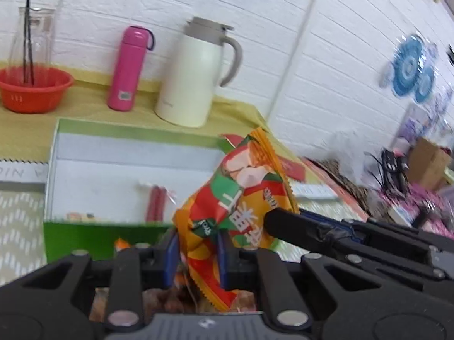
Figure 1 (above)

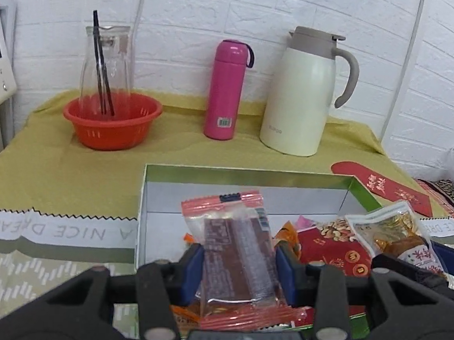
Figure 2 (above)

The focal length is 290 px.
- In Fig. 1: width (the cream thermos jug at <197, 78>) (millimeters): 146
